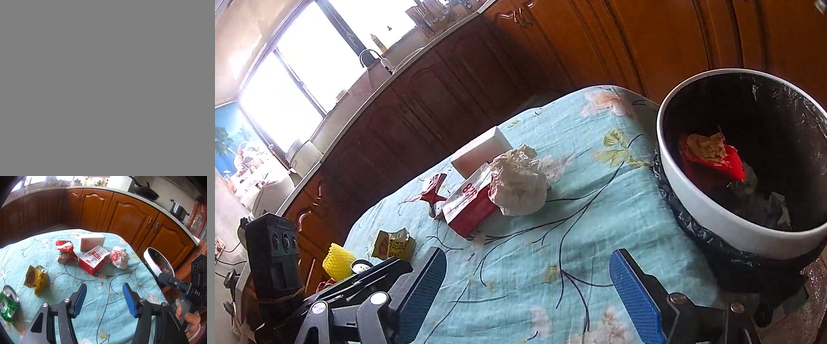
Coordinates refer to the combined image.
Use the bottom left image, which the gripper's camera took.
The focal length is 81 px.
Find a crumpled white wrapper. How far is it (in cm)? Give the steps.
Position in the image: (119, 257)
Edge pixels: (115, 266), (124, 248)
Size in pixels = sqrt((124 - 115)**2 + (266 - 248)**2) = 20 px
Actual size ~ 5.6 cm
Depth = focal length * actual size / size in pixels = 81 * 5.6 / 20 = 22.7 cm
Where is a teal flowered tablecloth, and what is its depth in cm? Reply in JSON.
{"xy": [110, 305], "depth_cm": 16.0}
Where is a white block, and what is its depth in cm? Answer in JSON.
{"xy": [91, 240], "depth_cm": 24.4}
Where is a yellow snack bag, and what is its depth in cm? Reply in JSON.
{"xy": [36, 278], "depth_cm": 12.5}
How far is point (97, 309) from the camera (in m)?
0.147
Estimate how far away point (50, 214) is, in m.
0.829
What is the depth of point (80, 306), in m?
0.081
